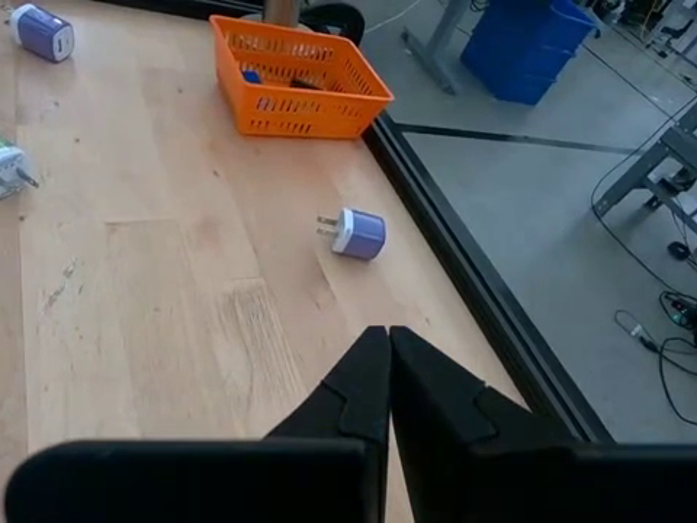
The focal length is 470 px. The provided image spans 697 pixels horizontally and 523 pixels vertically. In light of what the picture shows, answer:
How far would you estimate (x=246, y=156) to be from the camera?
0.403 metres

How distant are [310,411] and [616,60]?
5.188 m

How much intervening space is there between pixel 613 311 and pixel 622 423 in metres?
0.552

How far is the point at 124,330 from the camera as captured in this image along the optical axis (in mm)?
262

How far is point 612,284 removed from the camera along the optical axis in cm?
208.9

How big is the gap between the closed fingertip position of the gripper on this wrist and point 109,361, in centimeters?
19.7

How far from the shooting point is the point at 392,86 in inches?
100.83

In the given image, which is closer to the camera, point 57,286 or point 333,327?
point 57,286

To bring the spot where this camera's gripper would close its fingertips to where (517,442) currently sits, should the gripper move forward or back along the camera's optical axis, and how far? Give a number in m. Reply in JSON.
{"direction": "back", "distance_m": 0.052}

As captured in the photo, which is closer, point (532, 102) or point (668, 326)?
point (668, 326)

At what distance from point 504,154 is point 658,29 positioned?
372.2 cm

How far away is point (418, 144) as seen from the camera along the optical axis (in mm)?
2244

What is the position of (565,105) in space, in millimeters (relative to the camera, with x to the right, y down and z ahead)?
(1551, -1115, 3410)

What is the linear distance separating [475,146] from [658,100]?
8.112 feet

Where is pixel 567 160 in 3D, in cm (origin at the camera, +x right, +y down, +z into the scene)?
(127.5, -58.8, 278.4)

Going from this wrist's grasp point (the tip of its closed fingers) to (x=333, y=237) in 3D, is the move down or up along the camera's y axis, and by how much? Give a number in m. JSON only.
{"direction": "up", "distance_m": 0.038}

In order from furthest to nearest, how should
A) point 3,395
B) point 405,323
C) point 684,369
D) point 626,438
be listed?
point 684,369 > point 626,438 > point 405,323 > point 3,395

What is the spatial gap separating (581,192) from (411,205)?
2479 millimetres

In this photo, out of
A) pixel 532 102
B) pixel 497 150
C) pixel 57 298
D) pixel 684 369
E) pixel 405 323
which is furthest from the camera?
pixel 532 102

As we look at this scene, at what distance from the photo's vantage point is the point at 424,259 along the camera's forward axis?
0.403m

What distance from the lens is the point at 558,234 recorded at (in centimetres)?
219.4

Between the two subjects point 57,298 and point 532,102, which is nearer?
point 57,298

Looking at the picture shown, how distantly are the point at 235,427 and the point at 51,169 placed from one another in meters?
0.217

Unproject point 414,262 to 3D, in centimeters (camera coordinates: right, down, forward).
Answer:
(5.5, 0.1, 39.6)

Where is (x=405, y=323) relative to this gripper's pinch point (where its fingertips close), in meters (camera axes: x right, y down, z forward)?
(0.033, 0.025, 0.238)

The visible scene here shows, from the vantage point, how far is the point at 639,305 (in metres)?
2.058

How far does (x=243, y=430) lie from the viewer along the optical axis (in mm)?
251
